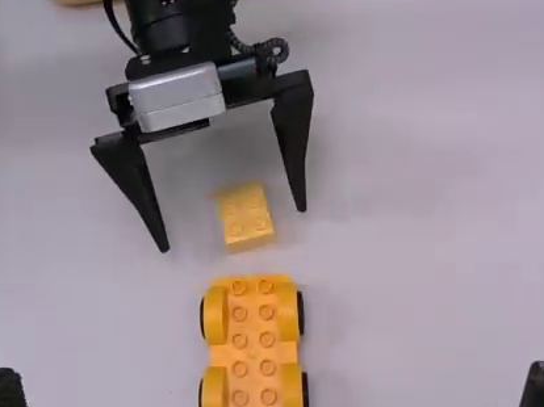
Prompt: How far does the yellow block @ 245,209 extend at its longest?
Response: 43 mm

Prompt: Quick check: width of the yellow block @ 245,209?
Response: 30 mm

